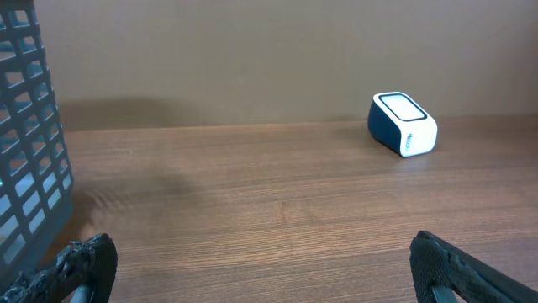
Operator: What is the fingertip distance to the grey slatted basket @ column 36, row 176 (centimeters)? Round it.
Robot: 31 cm, roughly.
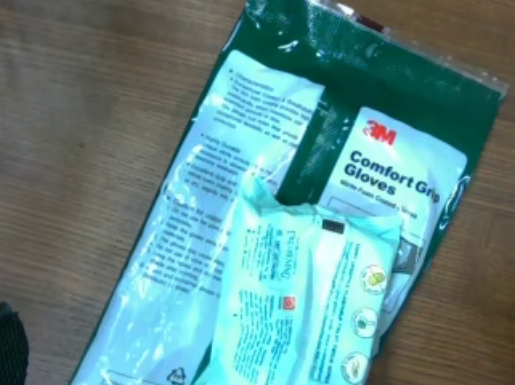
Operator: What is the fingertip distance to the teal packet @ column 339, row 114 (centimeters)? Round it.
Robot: 18 cm, roughly.
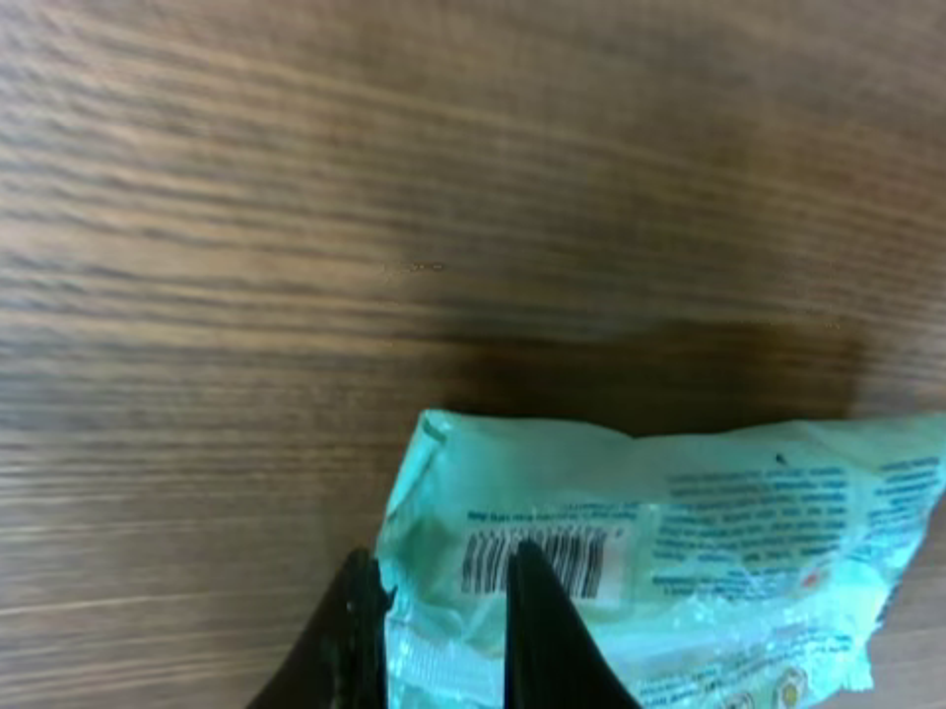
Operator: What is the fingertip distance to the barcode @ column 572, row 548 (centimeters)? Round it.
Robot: 2 cm, roughly.
